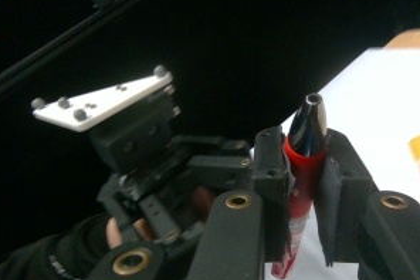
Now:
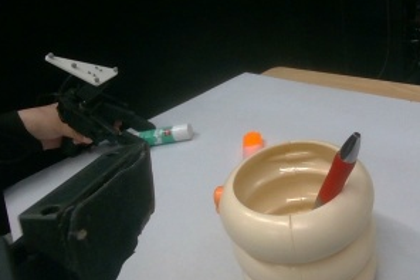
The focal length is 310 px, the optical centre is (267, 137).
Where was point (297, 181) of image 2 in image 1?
out of view
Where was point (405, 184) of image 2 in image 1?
out of view
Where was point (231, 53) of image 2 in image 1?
[331, 26]
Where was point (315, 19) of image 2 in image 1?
out of view
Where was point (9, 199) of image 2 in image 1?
hidden
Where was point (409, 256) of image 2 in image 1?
out of view
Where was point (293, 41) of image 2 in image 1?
out of view
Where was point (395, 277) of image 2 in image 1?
out of view
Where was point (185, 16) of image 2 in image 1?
[277, 1]
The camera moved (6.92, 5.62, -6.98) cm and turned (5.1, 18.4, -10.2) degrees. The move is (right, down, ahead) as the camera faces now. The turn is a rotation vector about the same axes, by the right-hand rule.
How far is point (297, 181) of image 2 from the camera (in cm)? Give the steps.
Match in image 1: out of view, so can't triangulate
Depth: about 25.5 cm
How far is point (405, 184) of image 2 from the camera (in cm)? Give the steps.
Match in image 1: out of view, so can't triangulate
Depth: about 31.2 cm
